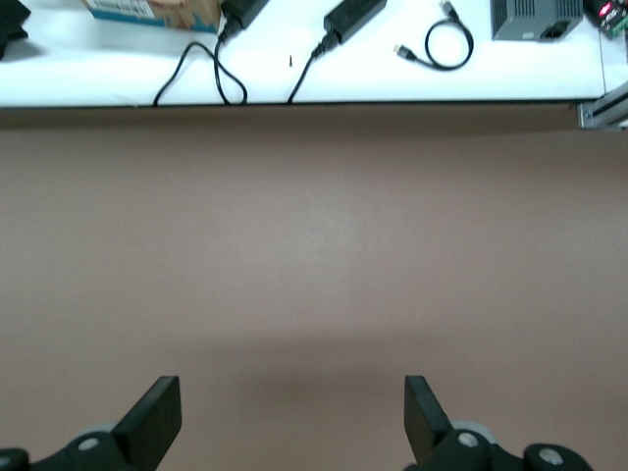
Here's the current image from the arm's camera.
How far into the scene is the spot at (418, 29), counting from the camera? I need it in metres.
0.589 metres.

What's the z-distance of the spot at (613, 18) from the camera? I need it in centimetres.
Around 55.9 centimetres.

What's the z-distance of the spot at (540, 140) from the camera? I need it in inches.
The spot at (540, 140) sits about 24.1 inches away.

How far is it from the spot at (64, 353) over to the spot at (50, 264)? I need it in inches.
Around 5.4 inches, point to point.

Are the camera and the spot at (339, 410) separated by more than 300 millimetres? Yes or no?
yes

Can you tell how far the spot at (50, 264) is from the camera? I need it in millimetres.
Depth: 581 millimetres.

